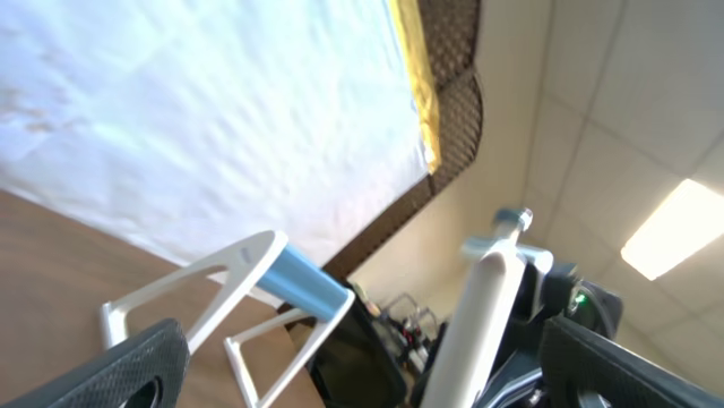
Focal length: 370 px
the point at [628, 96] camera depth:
1965 mm
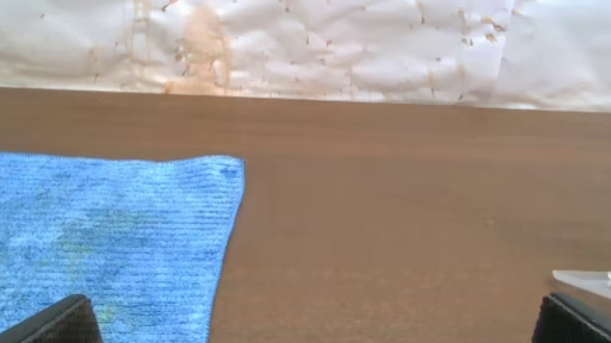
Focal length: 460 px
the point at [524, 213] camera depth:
415 mm
